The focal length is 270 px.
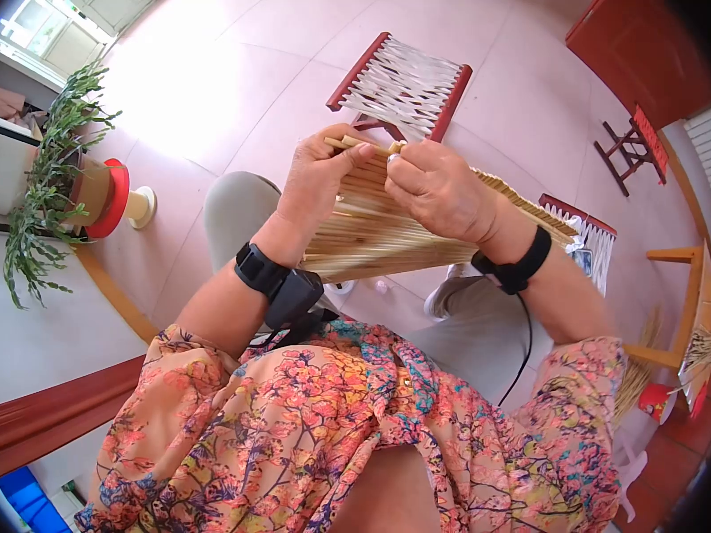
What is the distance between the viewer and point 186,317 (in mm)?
248

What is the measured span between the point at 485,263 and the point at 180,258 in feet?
3.213

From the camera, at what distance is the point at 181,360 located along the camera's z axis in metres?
0.210

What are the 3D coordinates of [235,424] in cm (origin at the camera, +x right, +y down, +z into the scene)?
(-8.4, 11.3, 15.7)

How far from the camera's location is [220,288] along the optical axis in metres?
0.254

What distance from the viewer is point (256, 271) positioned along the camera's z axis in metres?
0.253

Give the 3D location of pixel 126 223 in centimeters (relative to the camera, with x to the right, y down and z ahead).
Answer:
(-93.3, -17.5, 81.4)

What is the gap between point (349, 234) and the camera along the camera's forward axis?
1.336 feet

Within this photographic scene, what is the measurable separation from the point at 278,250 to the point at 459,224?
0.568 ft

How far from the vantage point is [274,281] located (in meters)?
0.261

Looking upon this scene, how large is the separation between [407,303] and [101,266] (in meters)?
1.282

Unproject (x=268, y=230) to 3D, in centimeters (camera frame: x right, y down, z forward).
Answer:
(-8.5, -3.6, 25.8)

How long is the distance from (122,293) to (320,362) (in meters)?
1.074

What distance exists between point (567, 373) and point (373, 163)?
293 mm

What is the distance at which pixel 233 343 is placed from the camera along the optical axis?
26.5 cm

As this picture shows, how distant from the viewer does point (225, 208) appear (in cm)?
38.1

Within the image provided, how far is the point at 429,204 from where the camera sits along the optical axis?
8.58 inches
